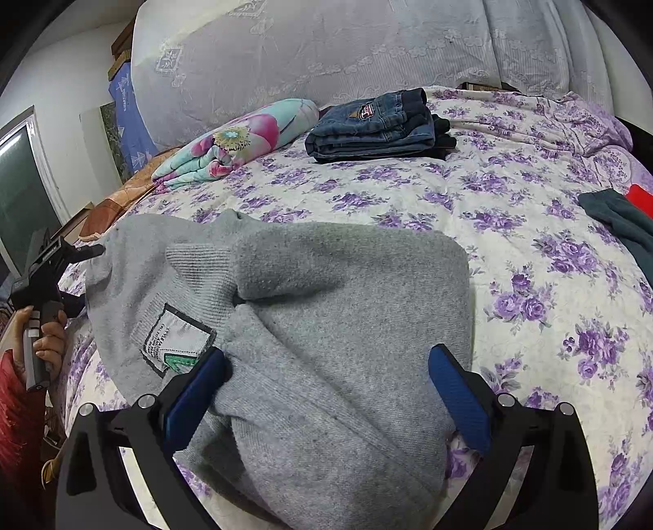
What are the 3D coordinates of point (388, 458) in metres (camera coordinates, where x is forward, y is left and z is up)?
(0.072, -0.022, -0.066)

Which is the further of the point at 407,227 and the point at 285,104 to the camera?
the point at 285,104

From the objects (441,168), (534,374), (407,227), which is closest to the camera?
(534,374)

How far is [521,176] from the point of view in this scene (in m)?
0.256

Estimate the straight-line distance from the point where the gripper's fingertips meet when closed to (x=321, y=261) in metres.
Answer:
0.046

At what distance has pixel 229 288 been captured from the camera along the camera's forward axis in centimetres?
13.4

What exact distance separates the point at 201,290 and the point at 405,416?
131mm

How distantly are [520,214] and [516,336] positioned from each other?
153 mm

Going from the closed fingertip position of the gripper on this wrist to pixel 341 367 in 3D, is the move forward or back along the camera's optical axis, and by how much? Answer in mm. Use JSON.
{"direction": "back", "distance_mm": 21}

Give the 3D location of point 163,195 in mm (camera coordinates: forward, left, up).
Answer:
(578, 471, 234)

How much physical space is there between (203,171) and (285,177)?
0.858ft

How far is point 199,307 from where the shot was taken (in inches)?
5.41

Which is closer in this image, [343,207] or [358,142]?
[343,207]

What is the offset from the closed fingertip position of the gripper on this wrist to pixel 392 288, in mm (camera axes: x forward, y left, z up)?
(1, -33, 31)

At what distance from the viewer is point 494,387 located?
100mm

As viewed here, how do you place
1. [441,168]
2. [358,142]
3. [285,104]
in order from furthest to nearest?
[285,104]
[358,142]
[441,168]

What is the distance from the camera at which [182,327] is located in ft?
0.438

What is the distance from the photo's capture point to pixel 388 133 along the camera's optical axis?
1.195 feet

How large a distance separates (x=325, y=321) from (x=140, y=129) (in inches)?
64.50

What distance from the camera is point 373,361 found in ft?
0.357

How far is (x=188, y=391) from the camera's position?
0.072 m

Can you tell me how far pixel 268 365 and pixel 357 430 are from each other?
1.83 inches

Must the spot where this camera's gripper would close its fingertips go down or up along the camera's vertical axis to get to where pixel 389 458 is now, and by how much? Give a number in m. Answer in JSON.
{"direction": "down", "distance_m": 0.030}

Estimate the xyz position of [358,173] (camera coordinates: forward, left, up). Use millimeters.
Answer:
(346, -44, 154)

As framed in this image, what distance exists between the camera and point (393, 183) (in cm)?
28.9

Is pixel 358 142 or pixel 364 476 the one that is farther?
pixel 358 142

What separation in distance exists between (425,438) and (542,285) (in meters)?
0.140
